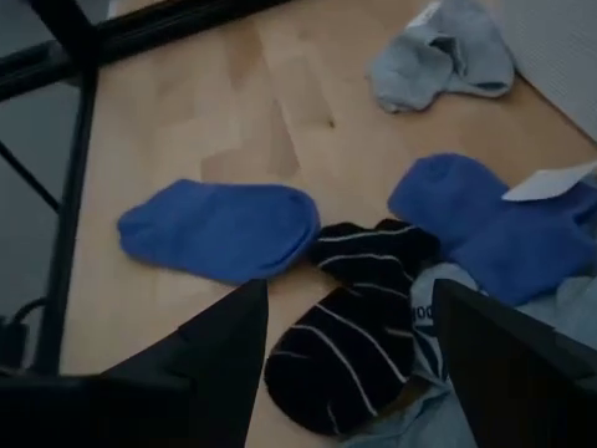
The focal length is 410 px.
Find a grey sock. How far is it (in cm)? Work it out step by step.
Position in the image: (448, 56)
Edges: (371, 66), (502, 42)
Apparent size = √((502 − 371)² + (66 − 42)²) = 133 px
Actual size ≈ 11.5 cm
Depth = focal length × actual size ÷ apparent size = 410 × 11.5 ÷ 133 = 35.5 cm
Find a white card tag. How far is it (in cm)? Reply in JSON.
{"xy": [550, 182], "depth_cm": 23.1}
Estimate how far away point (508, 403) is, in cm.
7.2
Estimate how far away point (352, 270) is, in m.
0.247
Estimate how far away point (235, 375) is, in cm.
7.7
